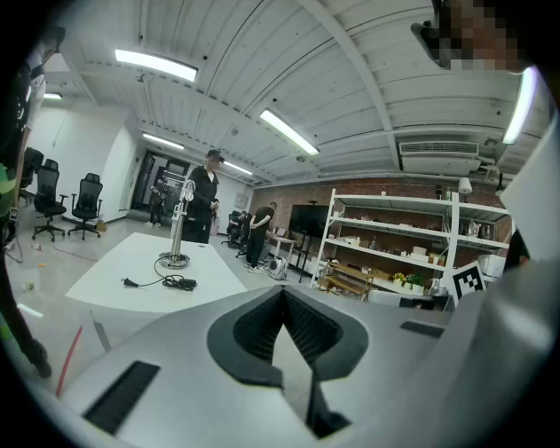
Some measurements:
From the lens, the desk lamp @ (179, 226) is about 0.53 m away.
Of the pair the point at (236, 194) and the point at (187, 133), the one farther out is the point at (236, 194).
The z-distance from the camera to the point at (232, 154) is 3.86 m.
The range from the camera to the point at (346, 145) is 2.29 m.
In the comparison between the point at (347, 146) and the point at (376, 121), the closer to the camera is the point at (376, 121).
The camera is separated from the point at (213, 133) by 2.73 m.
